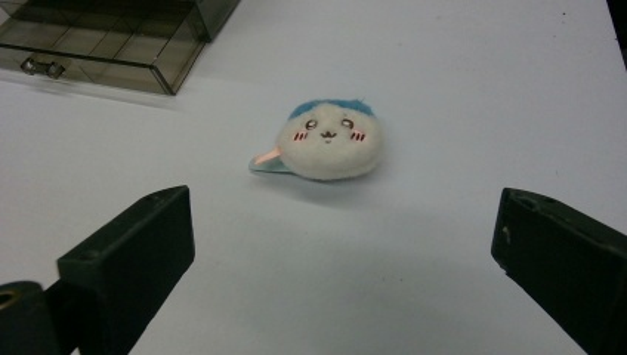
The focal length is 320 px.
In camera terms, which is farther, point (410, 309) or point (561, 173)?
point (561, 173)

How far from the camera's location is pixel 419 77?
0.811 feet

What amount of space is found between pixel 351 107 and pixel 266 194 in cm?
7.5

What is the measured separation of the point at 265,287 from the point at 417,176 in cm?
11.3

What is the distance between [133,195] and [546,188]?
258mm

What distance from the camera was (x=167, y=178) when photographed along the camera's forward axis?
0.216 m

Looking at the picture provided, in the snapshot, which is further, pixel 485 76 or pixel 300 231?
pixel 485 76

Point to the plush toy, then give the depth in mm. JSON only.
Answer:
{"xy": [331, 148], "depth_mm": 178}

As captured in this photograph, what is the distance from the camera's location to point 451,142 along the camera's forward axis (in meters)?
0.213

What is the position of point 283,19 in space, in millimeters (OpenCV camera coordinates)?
(-28, -147, 300)

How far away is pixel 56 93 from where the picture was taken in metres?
0.271

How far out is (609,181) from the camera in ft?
0.624

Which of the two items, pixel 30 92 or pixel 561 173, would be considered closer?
pixel 561 173

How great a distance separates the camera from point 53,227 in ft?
0.664

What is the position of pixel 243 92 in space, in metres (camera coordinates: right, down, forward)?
(-0.055, -0.067, 0.254)

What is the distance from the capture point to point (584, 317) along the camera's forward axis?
0.217 ft

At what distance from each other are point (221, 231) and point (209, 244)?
0.033 feet

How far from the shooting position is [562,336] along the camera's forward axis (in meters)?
0.151
